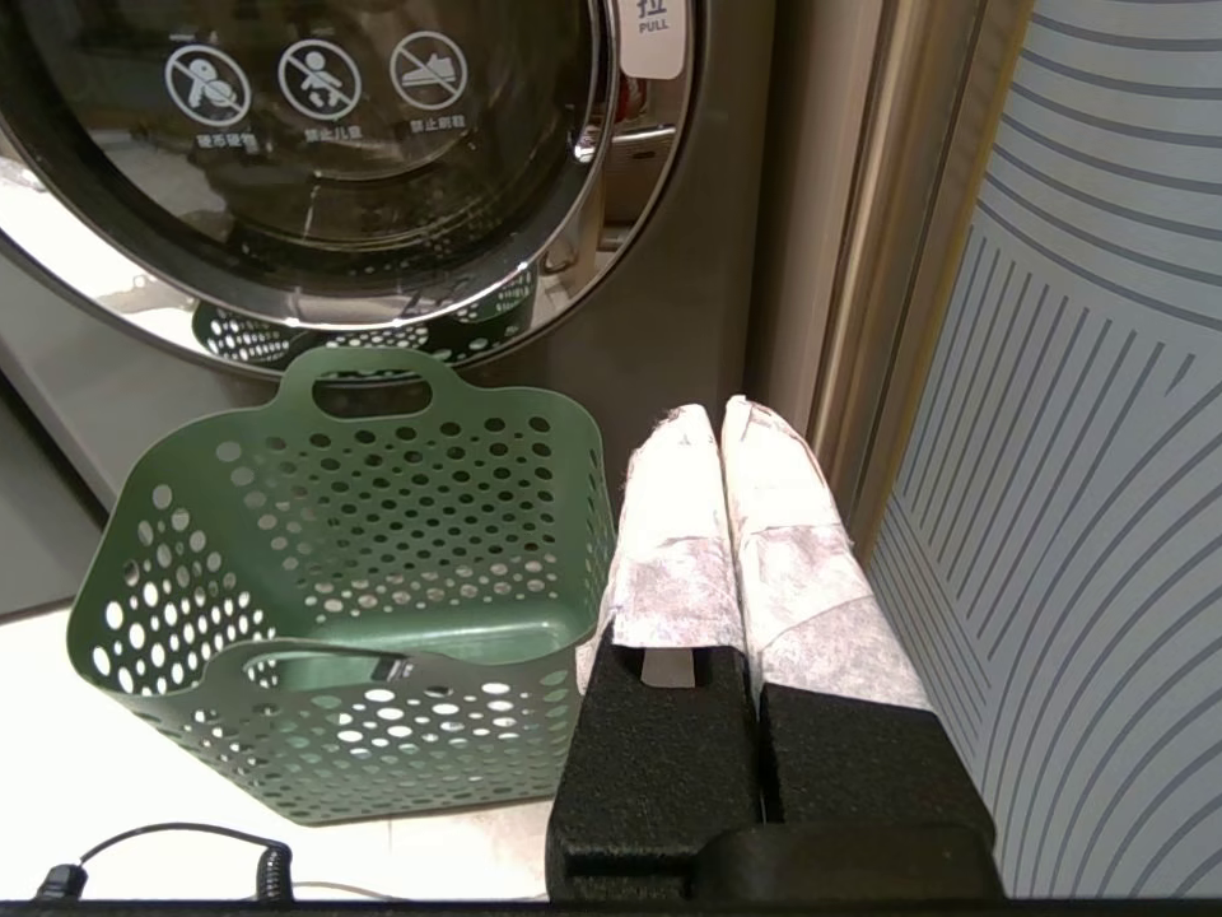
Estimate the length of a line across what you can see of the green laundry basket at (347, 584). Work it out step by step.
True size ≈ 40.1 cm
Edges: (280, 813), (416, 352)
Size in pixels = √((416 - 280)² + (813 - 352)²) = 481 px
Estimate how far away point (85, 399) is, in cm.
70.8
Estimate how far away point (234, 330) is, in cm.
67.2
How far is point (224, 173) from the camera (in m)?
0.59
